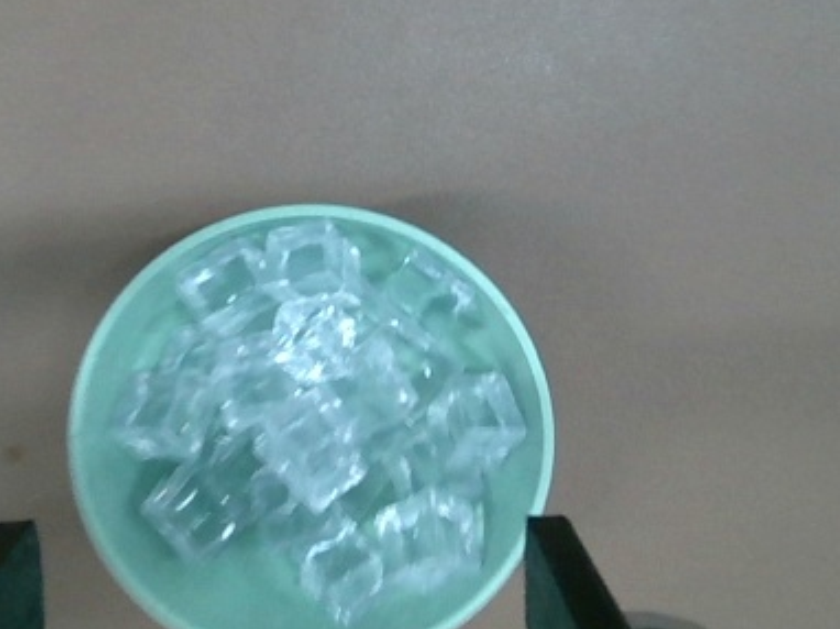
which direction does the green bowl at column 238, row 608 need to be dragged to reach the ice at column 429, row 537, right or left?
right
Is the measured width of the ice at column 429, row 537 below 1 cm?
no
